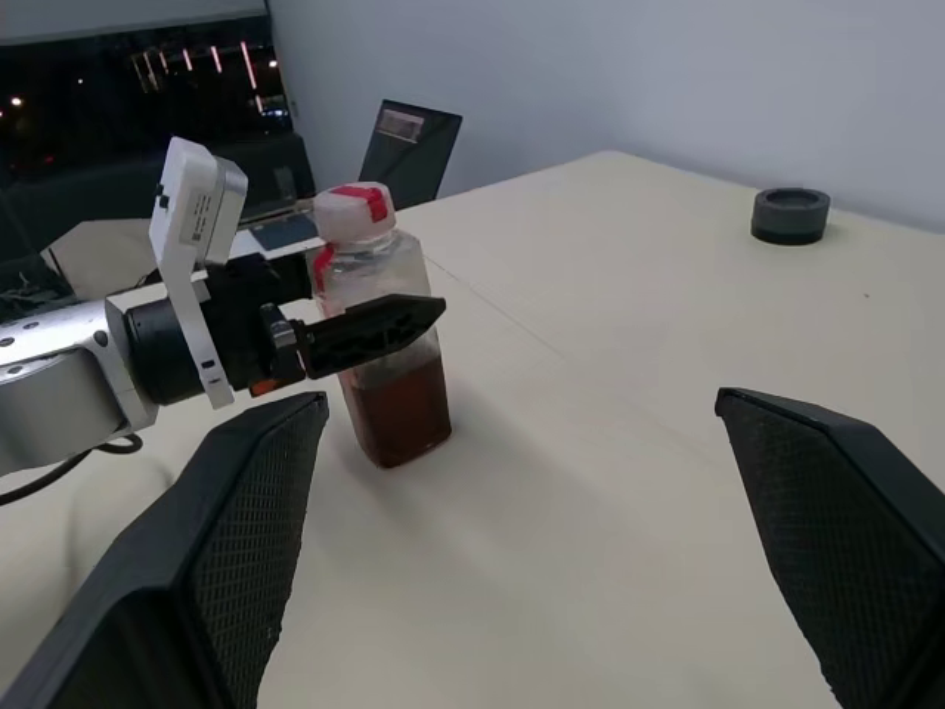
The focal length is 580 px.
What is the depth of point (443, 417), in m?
0.365
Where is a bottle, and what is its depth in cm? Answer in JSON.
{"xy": [394, 395], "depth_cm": 33.3}
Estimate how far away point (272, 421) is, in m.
0.081
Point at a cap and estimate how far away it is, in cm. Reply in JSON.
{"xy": [352, 213], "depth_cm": 28.9}
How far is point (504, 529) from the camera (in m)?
0.306
